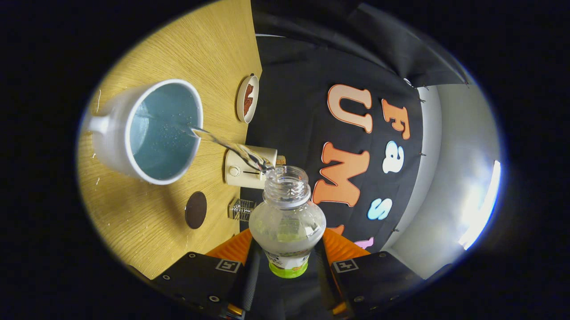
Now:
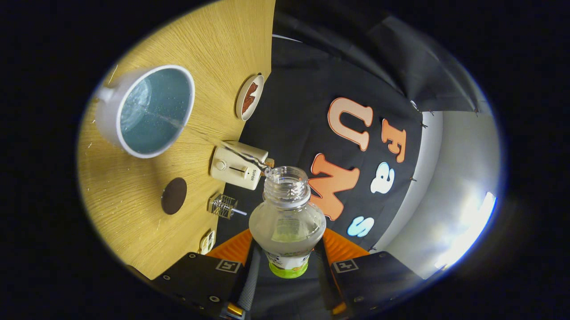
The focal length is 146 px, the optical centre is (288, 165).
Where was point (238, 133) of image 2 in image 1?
[244, 136]
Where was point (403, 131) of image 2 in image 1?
[403, 108]
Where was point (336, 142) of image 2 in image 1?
[341, 128]
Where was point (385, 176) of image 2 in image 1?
[395, 154]
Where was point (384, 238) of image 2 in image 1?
[404, 219]
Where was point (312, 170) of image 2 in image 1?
[323, 160]
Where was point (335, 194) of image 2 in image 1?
[349, 179]
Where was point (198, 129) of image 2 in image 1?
[205, 140]
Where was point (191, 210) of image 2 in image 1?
[214, 220]
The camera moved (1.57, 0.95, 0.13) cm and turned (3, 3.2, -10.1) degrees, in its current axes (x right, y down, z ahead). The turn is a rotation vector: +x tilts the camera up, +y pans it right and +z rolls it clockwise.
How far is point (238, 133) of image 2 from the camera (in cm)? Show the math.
In image 1: (244, 136)
Lens distortion: too large to triangulate
Depth by eye: about 57.3 cm
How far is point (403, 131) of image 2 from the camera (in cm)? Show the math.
In image 1: (403, 108)
Lens distortion: too large to triangulate
Depth by eye: about 81.9 cm
